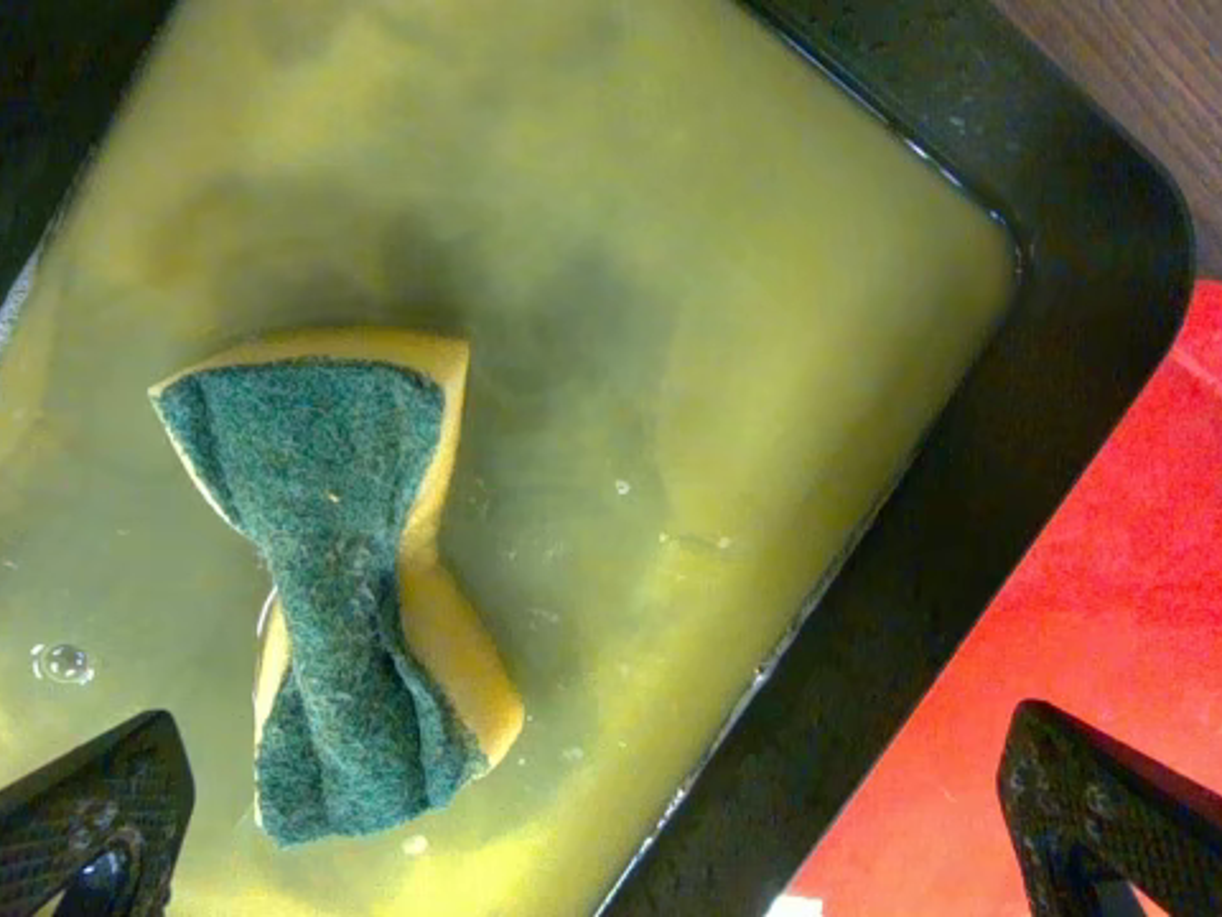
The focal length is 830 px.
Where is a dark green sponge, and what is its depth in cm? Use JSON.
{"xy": [306, 434], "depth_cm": 13.9}
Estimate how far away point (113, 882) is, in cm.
8.3
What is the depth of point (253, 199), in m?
0.156
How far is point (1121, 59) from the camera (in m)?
0.184
